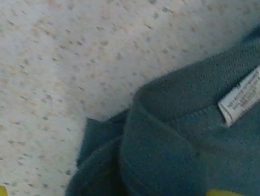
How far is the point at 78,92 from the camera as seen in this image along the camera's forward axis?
6.23 inches

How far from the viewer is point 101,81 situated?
16.0cm

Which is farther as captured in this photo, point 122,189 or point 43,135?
point 43,135

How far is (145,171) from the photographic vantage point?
117 millimetres

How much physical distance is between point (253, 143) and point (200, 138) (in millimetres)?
30

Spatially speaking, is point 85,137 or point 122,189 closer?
point 122,189

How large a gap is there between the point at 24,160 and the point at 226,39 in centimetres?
13.5

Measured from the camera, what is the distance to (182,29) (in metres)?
0.165

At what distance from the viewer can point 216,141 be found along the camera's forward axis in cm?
14.9

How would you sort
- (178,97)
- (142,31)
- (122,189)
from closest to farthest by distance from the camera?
(122,189)
(178,97)
(142,31)

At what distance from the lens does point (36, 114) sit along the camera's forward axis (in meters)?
0.156

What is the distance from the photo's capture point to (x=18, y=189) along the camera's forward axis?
0.152 meters

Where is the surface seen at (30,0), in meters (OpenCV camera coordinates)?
(-0.059, -0.057, 0.160)

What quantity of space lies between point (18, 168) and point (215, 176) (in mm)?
107

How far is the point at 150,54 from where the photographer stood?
0.163m

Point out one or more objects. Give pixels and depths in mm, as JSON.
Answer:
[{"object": "white label", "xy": [243, 95], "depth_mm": 147}]

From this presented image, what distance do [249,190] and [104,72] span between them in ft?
0.329

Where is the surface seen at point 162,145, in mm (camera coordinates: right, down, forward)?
(14, 20, 122)
